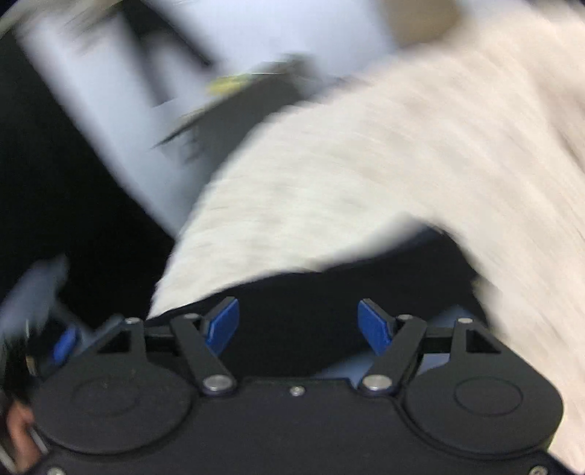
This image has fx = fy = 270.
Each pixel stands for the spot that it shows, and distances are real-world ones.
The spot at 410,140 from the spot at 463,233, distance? About 23.3 cm
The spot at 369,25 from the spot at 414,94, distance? About 122.3 cm
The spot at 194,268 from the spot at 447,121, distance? About 54.0 cm
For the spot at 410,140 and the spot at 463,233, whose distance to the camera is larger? The spot at 410,140
